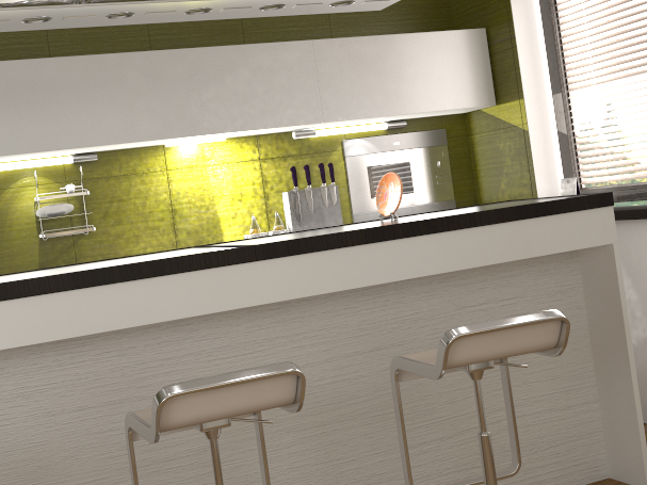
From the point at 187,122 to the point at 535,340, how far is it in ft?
7.56

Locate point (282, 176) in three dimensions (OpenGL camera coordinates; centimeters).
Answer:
(-22, 36, -509)

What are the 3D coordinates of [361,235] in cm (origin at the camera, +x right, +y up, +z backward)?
(13, 3, -324)

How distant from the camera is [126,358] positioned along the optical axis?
3103 millimetres

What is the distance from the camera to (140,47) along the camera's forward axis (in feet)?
15.6

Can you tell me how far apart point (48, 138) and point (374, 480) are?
2.10m

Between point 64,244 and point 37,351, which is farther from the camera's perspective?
point 64,244

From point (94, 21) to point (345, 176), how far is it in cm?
222

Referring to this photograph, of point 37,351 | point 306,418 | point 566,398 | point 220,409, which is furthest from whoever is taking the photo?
point 566,398

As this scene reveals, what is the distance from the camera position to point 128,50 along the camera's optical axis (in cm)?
474

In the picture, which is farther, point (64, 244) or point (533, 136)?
point (533, 136)

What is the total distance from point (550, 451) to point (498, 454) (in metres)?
0.24

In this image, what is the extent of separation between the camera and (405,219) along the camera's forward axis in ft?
12.3

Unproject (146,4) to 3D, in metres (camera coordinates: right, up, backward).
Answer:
(-0.60, 0.81, -3.13)

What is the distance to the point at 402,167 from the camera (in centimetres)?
538

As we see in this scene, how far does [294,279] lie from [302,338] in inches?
12.5

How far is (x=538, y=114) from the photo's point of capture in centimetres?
511

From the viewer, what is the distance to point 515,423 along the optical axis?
10.4ft

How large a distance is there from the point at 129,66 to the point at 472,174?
2193mm

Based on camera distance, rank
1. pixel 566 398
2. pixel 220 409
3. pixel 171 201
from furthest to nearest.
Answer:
pixel 171 201, pixel 566 398, pixel 220 409

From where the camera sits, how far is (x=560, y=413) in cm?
383

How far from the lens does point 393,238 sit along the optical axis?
329 cm

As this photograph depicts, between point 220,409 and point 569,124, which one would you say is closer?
point 220,409
